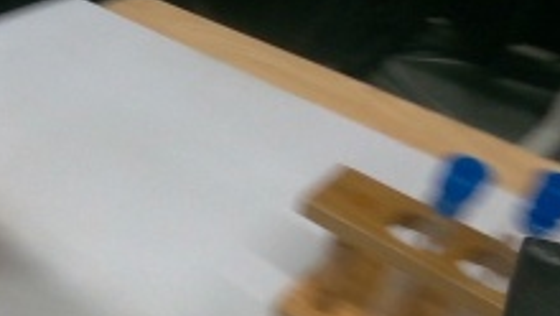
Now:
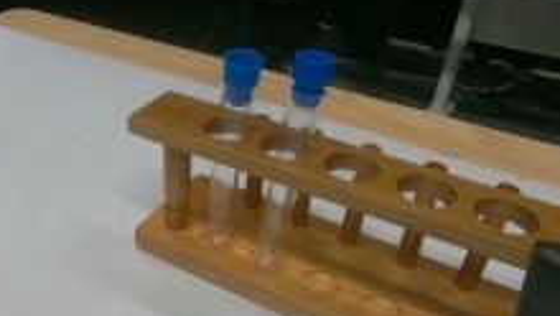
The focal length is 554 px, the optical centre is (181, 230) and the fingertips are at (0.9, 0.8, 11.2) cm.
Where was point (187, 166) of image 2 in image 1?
[354, 253]
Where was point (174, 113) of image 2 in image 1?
[355, 201]
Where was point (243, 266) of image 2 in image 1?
out of view
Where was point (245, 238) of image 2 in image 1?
out of view
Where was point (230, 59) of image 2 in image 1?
[454, 173]
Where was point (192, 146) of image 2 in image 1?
[370, 244]
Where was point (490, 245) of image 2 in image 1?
out of view
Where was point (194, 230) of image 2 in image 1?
out of view
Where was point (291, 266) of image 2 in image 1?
out of view
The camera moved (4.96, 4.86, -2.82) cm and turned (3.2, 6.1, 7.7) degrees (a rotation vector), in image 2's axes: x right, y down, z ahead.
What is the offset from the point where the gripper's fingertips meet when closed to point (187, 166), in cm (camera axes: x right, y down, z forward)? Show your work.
Match in image 1: (354, 253)
Lens distortion: small
With the camera's turn undone = (354, 253) rotated by (-3.2, -6.1, -7.7) degrees = (295, 264)
Disparity in x = 295 - 187 = 108 px
Pixels from centre = 295 - 181 = 114 px
Depth = (focal length × move right - pixels from centre × move ahead) / disparity = (554 × 4.96 - 114 × (-2.82)) / 108 = (2747.84 - (-321.48)) / 108 = 3069.32 / 108 = 28.4 cm
Right of the camera = (x - centre x) × depth / focal length = (187 - 181) × 28.4 / 554 = 0.3 cm
Down from the camera = (y - centre y) × depth / focal length = (166 - 230) × 28.4 / 554 = -3.3 cm
From the fingertips = (right, down, depth) - fingertips = (0.3, -3.3, 28.4) - (0.9, 0.8, 11.2) = (-0.6, -4.1, 17.2) cm
Is that point where the fingertips would close? no
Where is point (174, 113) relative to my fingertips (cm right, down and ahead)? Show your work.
Match in image 1: (355, 201)
Lens distortion: small
With the camera's turn undone = (355, 201) rotated by (-3.2, -6.1, -7.7) degrees = (289, 214)
Disparity in x = 289 - 174 = 115 px
Pixels from centre = 289 - 181 = 108 px
Depth = (focal length × move right - pixels from centre × move ahead) / disparity = (554 × 4.96 - 108 × (-2.82)) / 115 = (2747.84 - (-304.56)) / 115 = 3052.4 / 115 = 26.5 cm
Right of the camera = (x - centre x) × depth / focal length = (174 - 181) × 26.5 / 554 = -0.3 cm
Down from the camera = (y - centre y) × depth / focal length = (113 - 230) × 26.5 / 554 = -5.6 cm
From the fingertips = (right, down, depth) - fingertips = (-0.3, -5.6, 26.5) - (0.9, 0.8, 11.2) = (-1.2, -6.4, 15.3) cm
Is that point where the fingertips would close? no
